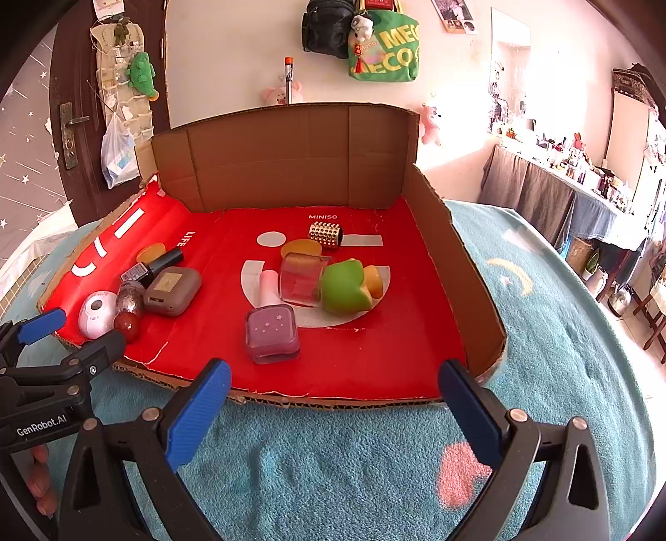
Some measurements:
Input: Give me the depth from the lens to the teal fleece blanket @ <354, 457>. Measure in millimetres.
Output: 119 millimetres
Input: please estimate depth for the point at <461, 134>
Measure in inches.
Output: 42.8 inches
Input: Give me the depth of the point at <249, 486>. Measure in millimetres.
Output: 104 millimetres
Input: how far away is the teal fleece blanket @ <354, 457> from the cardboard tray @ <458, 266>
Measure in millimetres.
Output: 131 millimetres
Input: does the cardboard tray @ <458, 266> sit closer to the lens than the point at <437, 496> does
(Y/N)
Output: N
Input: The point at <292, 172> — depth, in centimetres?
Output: 29.4 centimetres
